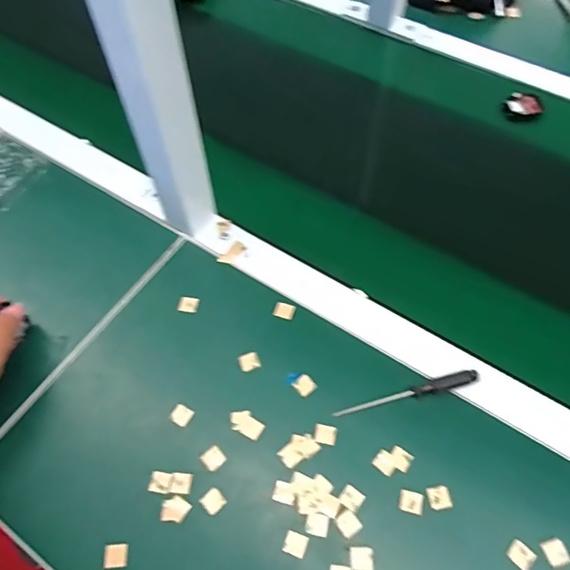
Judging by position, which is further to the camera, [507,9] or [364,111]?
[364,111]

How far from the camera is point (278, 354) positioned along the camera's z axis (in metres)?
0.455

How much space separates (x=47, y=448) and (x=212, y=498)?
0.501 feet

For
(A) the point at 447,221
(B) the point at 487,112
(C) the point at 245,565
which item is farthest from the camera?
(A) the point at 447,221

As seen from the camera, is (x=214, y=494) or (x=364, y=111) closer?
(x=214, y=494)

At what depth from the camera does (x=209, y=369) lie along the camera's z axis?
45.0 centimetres

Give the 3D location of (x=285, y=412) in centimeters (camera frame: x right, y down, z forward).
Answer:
(0.0, 11.3, 42.7)

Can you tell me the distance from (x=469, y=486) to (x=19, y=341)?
41.8cm

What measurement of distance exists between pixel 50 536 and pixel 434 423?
12.92 inches

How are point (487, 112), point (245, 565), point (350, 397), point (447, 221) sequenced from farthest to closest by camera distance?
point (447, 221) > point (487, 112) > point (350, 397) > point (245, 565)

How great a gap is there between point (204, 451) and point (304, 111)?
0.712m

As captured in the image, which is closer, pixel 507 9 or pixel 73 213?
pixel 73 213

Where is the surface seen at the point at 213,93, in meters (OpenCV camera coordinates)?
(-0.131, -0.348, 0.881)

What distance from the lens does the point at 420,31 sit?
703 millimetres

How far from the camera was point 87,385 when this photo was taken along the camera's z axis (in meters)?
0.439

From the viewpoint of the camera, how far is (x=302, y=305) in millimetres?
480

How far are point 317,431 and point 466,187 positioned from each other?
599mm

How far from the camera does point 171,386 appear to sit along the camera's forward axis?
440 mm

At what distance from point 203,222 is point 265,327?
0.135 metres

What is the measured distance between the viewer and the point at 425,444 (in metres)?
0.410

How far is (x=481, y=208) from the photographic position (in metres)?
0.841

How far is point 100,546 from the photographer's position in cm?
38.0

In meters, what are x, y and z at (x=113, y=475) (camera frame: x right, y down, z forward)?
(-0.144, 0.159, 0.405)
